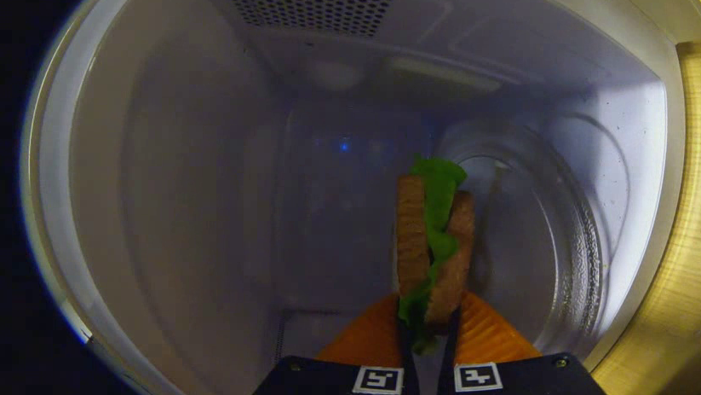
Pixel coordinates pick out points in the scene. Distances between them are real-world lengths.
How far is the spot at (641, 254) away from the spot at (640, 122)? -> About 6.3 cm.
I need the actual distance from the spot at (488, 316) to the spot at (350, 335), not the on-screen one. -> About 5.6 cm.
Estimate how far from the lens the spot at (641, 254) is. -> About 5.8 cm.
